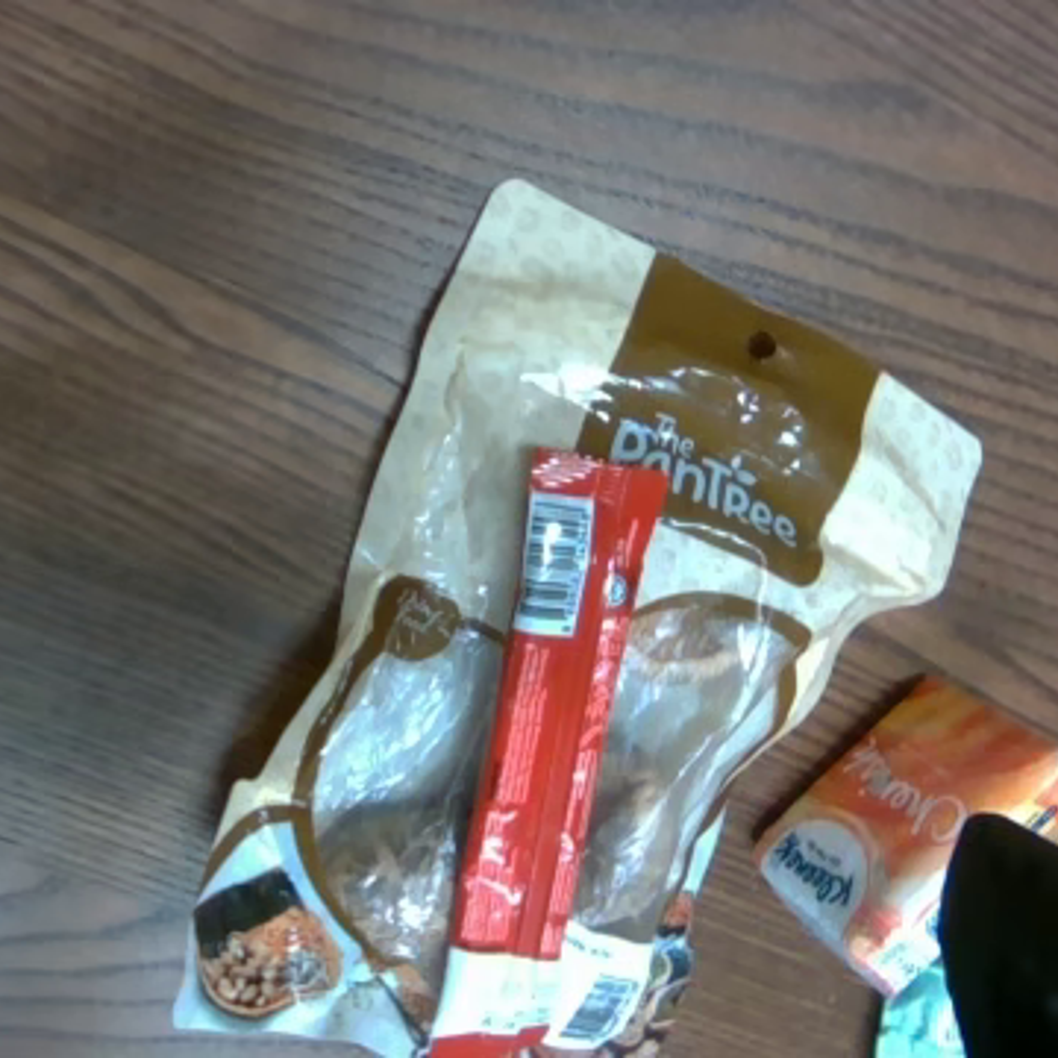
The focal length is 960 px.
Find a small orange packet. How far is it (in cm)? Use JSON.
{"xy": [944, 762], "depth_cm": 25.1}
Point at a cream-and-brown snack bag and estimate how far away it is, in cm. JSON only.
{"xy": [601, 354], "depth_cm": 23.0}
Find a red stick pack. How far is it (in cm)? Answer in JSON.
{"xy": [592, 512], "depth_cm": 22.1}
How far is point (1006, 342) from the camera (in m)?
0.262
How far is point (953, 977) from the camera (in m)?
0.086
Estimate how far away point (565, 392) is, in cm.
22.9
